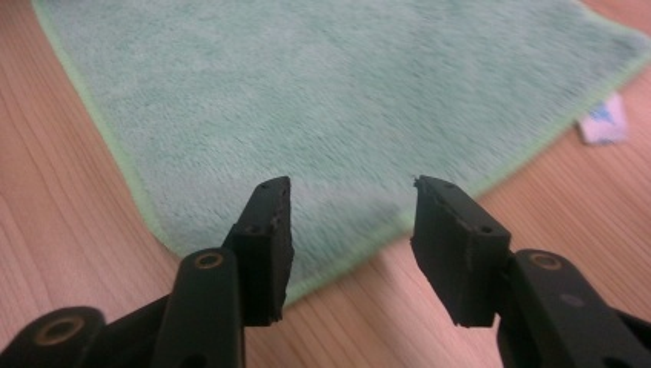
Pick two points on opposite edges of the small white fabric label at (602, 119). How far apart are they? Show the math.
Physical size ≈ 2.2 cm
Opposite edges: (598, 102), (608, 143)
Size in pixels = √((608 - 598)² + (143 - 102)²) = 42 px
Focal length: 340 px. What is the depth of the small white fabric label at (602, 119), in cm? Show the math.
Depth = focal length · physical size / size in pixels = 340 · 2.2 / 42 = 17.8 cm
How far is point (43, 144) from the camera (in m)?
0.159
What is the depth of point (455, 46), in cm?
17.8
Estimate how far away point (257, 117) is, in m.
0.164
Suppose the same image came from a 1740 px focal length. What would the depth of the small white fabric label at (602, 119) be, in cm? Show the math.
Depth = focal length · physical size / size in pixels = 1740 · 2.2 / 42 = 91.1 cm
